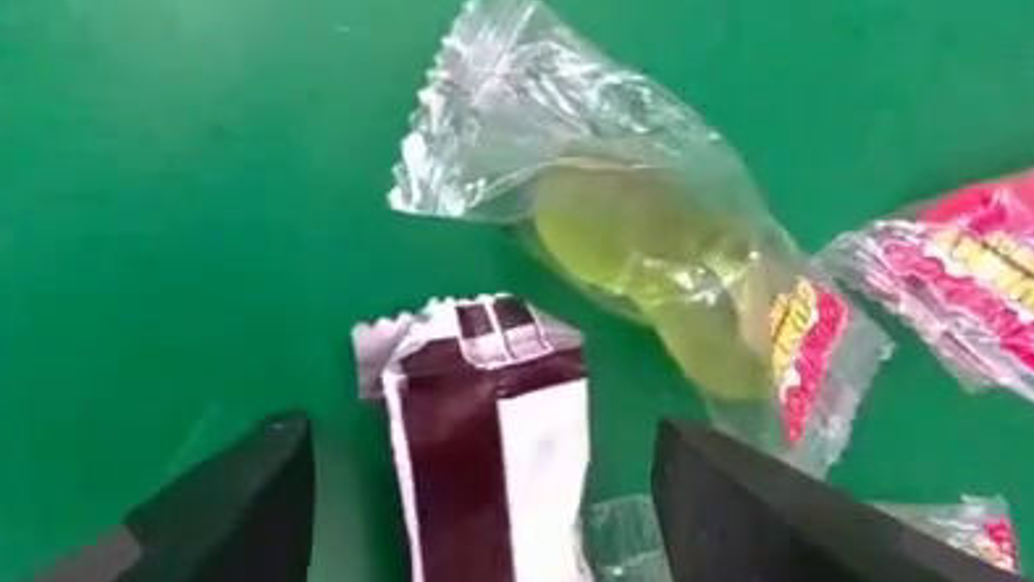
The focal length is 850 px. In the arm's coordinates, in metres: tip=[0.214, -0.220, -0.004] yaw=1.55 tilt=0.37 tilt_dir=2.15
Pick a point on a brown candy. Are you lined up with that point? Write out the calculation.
Brown candy: pixel (492, 525)
Spot straight below the gripper: (496, 459)
Error right in the image ≈ -0.002 m
Error up in the image ≈ -0.006 m
Image right, in the arm's axes = (cos(yaw), sin(yaw)) = (cos(1.55), sin(1.55)) = (0.021, 1.000)
Image up, in the arm's axes = (-sin(yaw), cos(yaw)) = (-1.000, 0.021)
Move = error right * image right + error up * image up = -0.002 * (0.021, 1.000) + (-0.006) * (-1.000, 0.021) = (0.006, -0.002) m
Goal = tip + move = (0.214, -0.220) + (0.006, -0.002) = (0.220, -0.222) m
Length of the move = sqrt(0.006^2 + (-0.002)^2) = 0.006 m
Lined up (within 0.02 m)? 0.006 < 0.02, so yes
